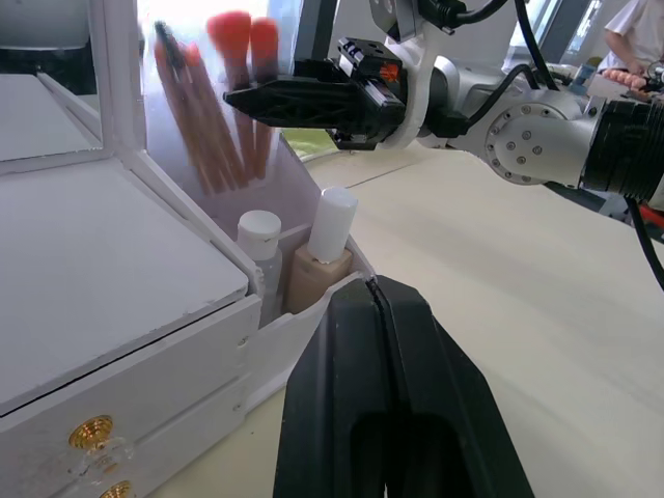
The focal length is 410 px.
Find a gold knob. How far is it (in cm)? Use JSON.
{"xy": [93, 431], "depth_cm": 14.6}
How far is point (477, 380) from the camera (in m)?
0.066
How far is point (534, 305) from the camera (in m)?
0.400
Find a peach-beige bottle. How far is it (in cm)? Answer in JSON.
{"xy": [322, 261], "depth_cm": 27.6}
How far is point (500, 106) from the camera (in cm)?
26.8
